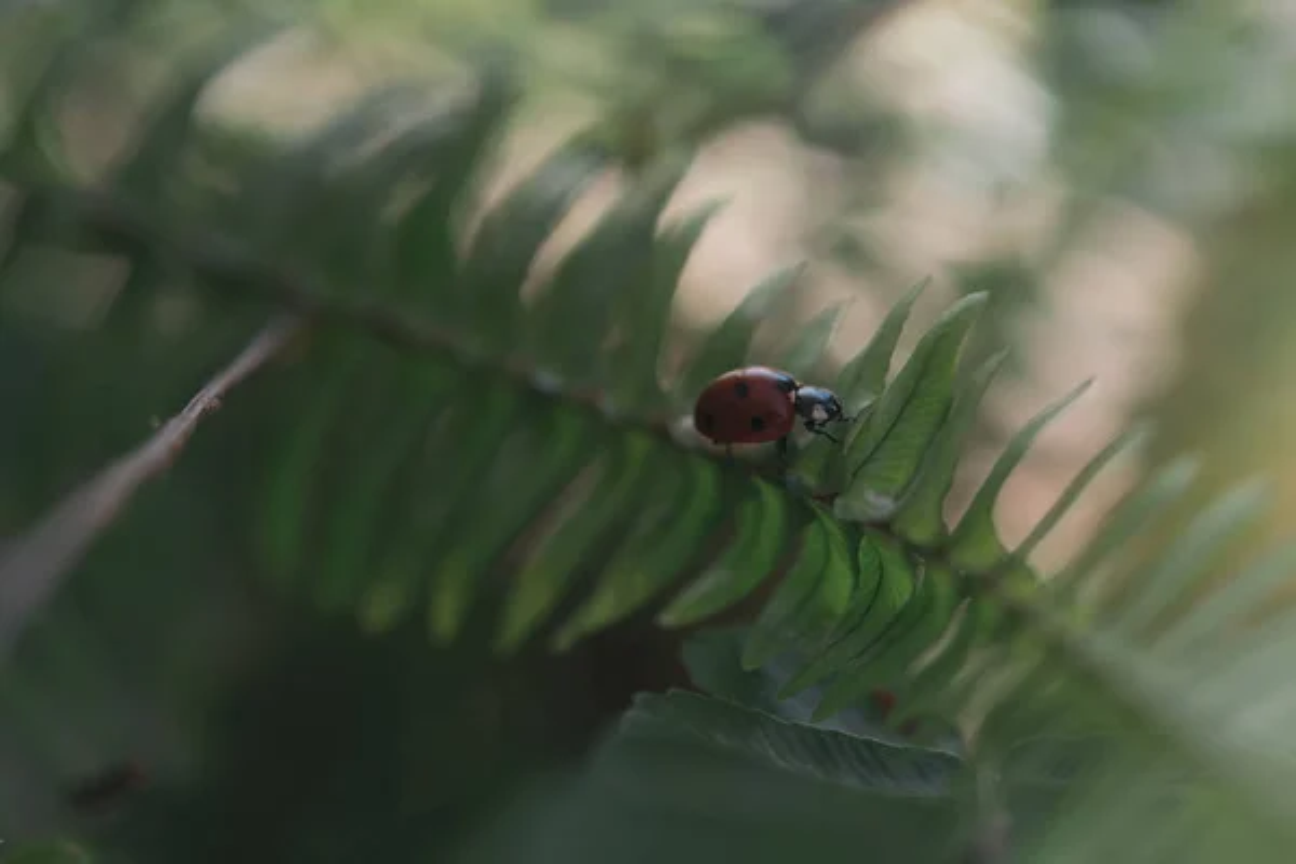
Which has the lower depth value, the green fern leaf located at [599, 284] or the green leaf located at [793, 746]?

green leaf

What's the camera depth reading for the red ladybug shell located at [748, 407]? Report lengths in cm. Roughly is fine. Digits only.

10

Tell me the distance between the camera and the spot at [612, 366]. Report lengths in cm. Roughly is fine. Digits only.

11

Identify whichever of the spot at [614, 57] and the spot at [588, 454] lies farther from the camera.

spot at [614, 57]

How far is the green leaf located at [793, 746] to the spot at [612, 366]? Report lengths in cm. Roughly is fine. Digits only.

3

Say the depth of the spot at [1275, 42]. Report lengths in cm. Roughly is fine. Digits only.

16

